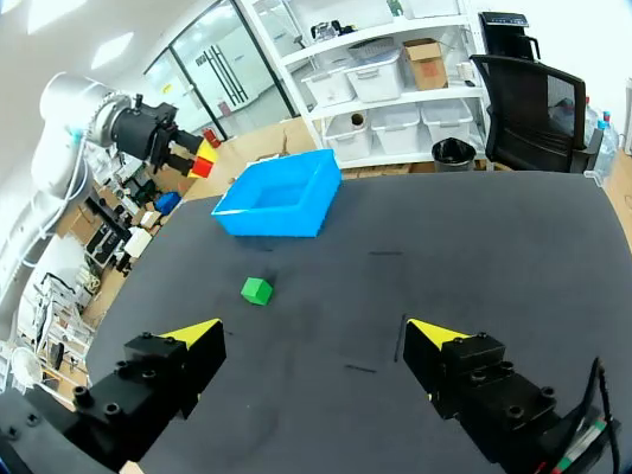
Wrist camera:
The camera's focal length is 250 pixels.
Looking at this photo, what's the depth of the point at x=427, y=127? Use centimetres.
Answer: 131.9 centimetres.
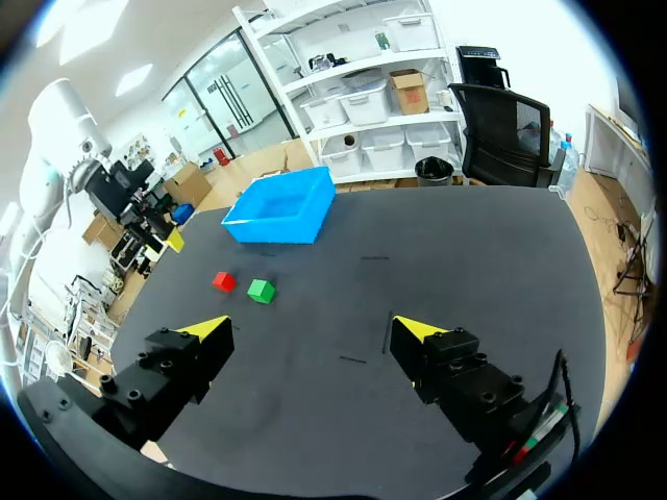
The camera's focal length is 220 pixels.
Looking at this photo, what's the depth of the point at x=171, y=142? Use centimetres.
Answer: 339.0 centimetres.
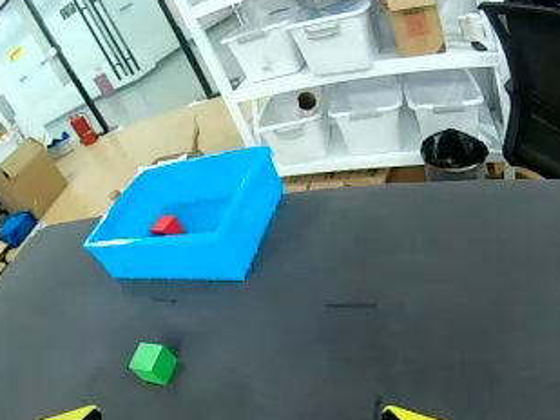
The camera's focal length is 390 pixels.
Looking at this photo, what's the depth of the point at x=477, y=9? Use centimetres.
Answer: 135.4 centimetres.
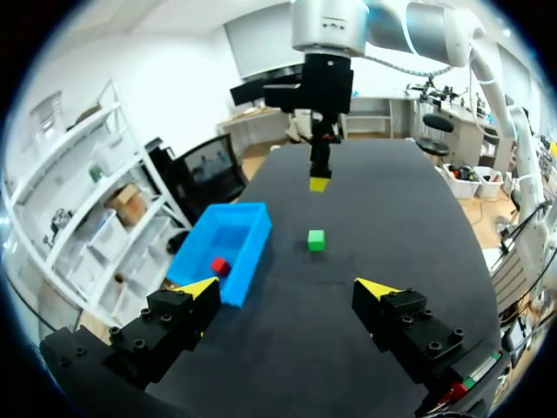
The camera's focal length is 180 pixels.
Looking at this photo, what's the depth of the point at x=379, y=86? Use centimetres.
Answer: 213.3 centimetres.
